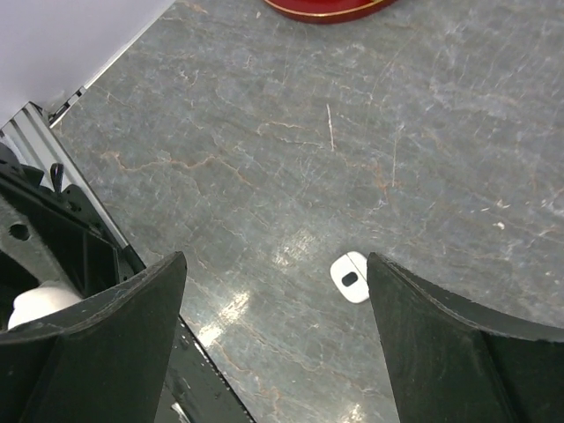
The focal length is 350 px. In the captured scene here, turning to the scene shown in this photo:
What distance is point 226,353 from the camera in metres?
0.42

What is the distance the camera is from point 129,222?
0.50 metres

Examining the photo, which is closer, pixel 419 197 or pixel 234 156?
pixel 419 197

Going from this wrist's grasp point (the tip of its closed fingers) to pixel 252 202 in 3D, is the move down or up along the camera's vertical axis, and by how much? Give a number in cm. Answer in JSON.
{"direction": "up", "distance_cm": 3.4}

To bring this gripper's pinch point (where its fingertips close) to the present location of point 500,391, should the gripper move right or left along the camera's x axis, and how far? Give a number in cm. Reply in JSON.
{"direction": "right", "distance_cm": 4.2}

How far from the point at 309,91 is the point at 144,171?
26.8 centimetres

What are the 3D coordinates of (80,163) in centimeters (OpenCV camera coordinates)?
(-32.1, -7.8, 55.0)

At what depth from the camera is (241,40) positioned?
1.736 feet

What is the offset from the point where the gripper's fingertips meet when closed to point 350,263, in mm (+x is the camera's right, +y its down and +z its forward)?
(80, 36, 235)

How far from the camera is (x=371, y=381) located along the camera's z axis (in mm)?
370

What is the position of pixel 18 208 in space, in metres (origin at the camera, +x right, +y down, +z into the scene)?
(-0.133, -0.002, 0.173)

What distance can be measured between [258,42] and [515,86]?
350 mm

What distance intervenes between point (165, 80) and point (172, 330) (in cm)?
51.1

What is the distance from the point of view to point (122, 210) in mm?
507

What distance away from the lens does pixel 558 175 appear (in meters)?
0.37

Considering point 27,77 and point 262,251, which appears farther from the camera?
point 27,77

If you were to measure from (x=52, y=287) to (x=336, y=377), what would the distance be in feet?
1.02

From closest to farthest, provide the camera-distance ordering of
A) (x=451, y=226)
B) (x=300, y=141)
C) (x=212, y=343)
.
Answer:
(x=451, y=226) < (x=212, y=343) < (x=300, y=141)

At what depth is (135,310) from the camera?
0.10 m

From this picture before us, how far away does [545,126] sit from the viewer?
38.9 cm

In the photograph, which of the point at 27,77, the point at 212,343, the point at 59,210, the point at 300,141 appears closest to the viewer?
the point at 59,210

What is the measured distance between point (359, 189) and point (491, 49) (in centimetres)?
24.2

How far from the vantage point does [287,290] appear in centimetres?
41.7

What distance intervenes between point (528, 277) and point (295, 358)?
0.27 m

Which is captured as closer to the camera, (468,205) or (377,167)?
(468,205)

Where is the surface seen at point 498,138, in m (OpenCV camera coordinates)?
(0.254, -0.086, 0.398)

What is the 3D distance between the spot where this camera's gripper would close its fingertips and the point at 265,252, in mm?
289
